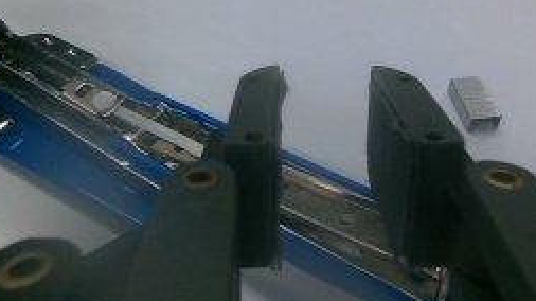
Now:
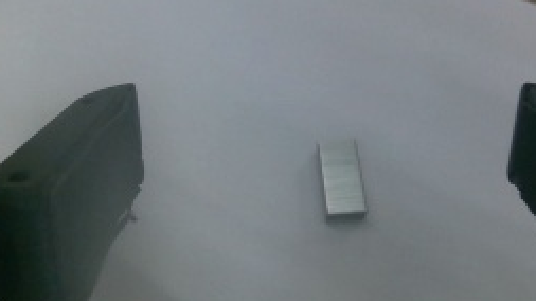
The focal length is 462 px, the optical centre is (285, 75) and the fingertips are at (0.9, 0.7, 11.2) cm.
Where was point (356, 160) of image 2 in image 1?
[482, 87]
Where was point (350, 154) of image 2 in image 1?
[477, 84]
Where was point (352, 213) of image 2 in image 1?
[490, 117]
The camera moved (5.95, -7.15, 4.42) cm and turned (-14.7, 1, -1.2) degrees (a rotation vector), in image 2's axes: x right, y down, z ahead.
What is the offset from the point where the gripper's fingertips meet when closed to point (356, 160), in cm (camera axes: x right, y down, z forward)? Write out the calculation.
Match in image 1: (482, 87)
Lens distortion: small
Corrected for the turn = (482, 87) rotated by (14.7, -1, 1.2) degrees = (478, -29)
Shift in y = -29 − 160 = -189 px
Pixels from centre = -29 − 75 = -104 px
Depth = (focal length × move down − pixels from centre × move ahead) ÷ shift = (462 × (-7.15) − (-104) × 4.42) ÷ (-189) = (-3303.3 − (-459.68)) ÷ (-189) = -2843.62 ÷ (-189) = 15.0 cm
Right of the camera = (x − centre x) × depth ÷ focal length = (356 − 285) × 15.0 ÷ 462 = 2.3 cm
Down from the camera = (y − centre y) × depth ÷ focal length = (160 − 75) × 15.0 ÷ 462 = 2.8 cm
From the fingertips = (right, down, depth) − fingertips = (2.3, 2.8, 15.0) − (0.9, 0.7, 11.2) = (1.4, 2.1, 3.8) cm
Between the fingers? no
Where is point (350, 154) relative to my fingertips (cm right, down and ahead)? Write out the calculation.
Match in image 1: (477, 84)
Lens distortion: small
Corrected for the turn = (477, 84) rotated by (14.7, -1, 1.2) degrees = (474, -32)
Shift in y = -32 − 154 = -186 px
Pixels from centre = -32 − 75 = -107 px
Depth = (focal length × move down − pixels from centre × move ahead) ÷ shift = (462 × (-7.15) − (-107) × 4.42) ÷ (-186) = (-3303.3 − (-472.94)) ÷ (-186) = -2830.36 ÷ (-186) = 15.2 cm
Right of the camera = (x − centre x) × depth ÷ focal length = (350 − 285) × 15.2 ÷ 462 = 2.1 cm
Down from the camera = (y − centre y) × depth ÷ focal length = (154 − 75) × 15.2 ÷ 462 = 2.6 cm
From the fingertips = (right, down, depth) − fingertips = (2.1, 2.6, 15.2) − (0.9, 0.7, 11.2) = (1.2, 1.9, 4.0) cm
Between the fingers? no
